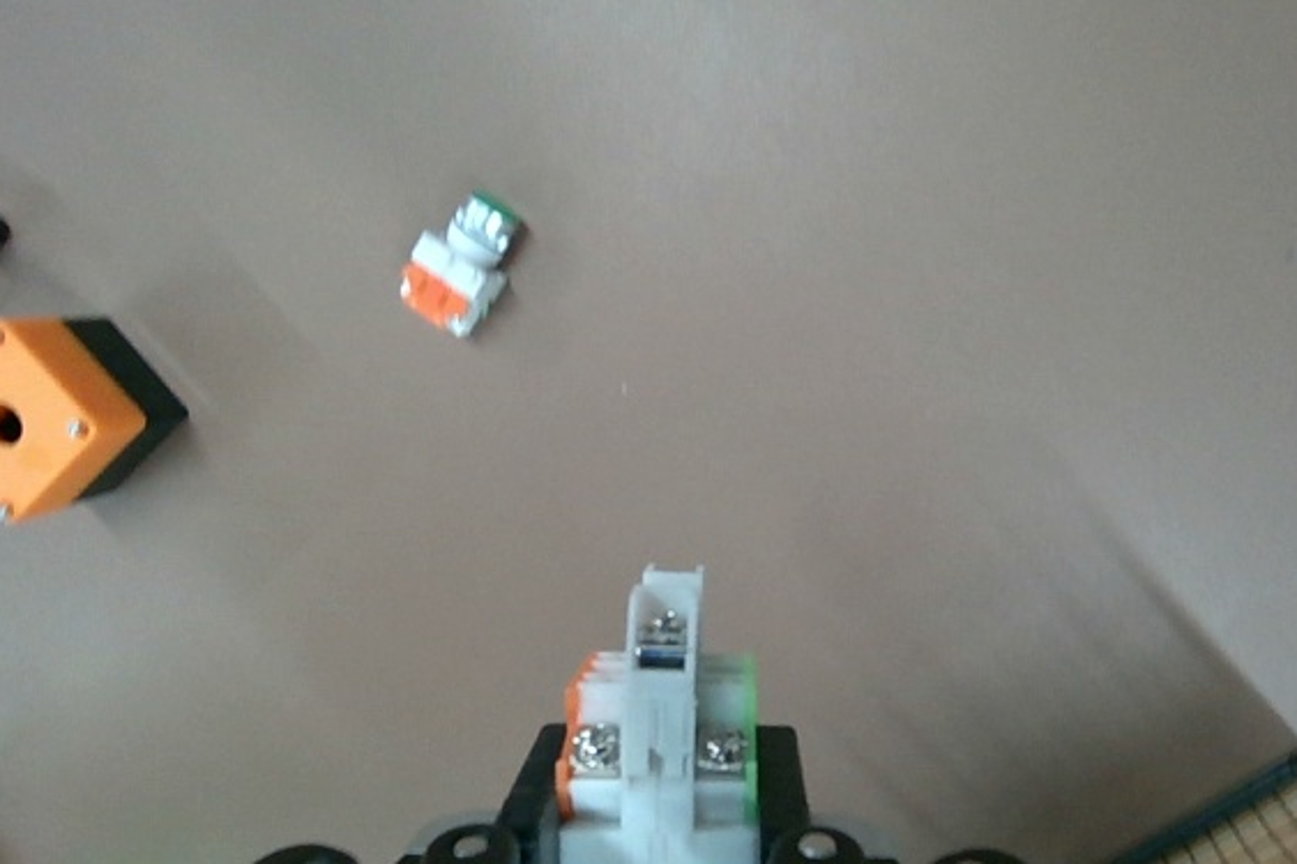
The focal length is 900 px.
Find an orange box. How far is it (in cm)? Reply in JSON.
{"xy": [58, 413], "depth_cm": 42.4}
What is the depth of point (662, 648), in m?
0.140
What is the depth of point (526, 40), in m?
0.421
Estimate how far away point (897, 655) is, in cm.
46.1
